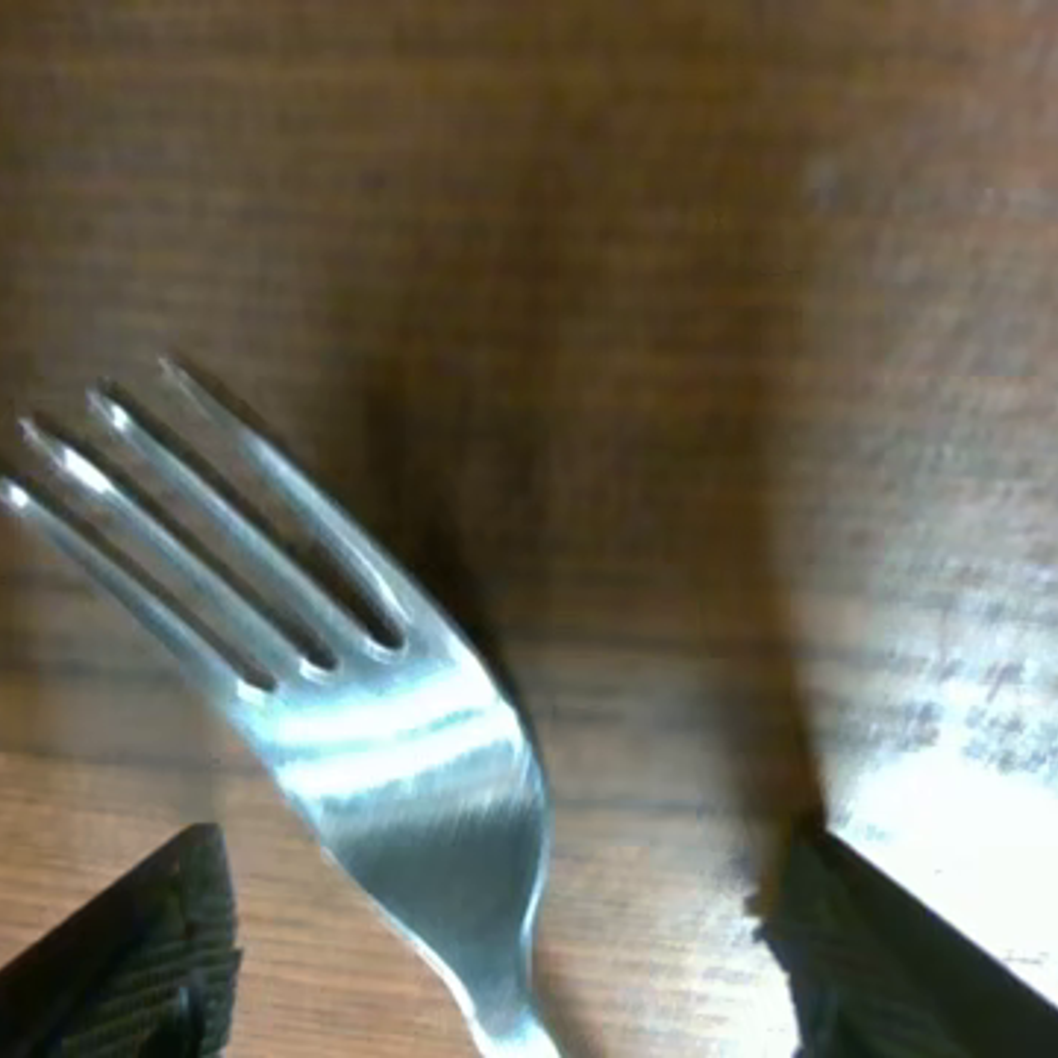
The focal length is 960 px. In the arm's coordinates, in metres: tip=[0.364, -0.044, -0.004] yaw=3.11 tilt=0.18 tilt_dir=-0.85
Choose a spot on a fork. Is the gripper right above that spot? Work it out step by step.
Fork: pixel (362, 700)
Where the gripper would land: (503, 849)
Gap right in the picture ≈ -0.015 m
Gap up in the picture ≈ 0.017 m
Picture right, in the arm's axes = (cos(yaw), sin(yaw)) = (cos(3.11), sin(3.11)) = (-1.000, 0.032)
Picture up, in the arm's axes = (-sin(yaw), cos(yaw)) = (-0.032, -1.000)
Move = gap right × picture right + gap up × picture up = -0.015 × (-1.000, 0.032) + 0.017 × (-0.032, -1.000) = (0.014, -0.017) m
Goal = tip + move = (0.364, -0.044) + (0.014, -0.017) = (0.378, -0.061) m
Distance to move = √(0.014² + (-0.017)²) = 0.022 m
Lined up (within 0.02 m)? 0.022 ≥ 0.02, so no
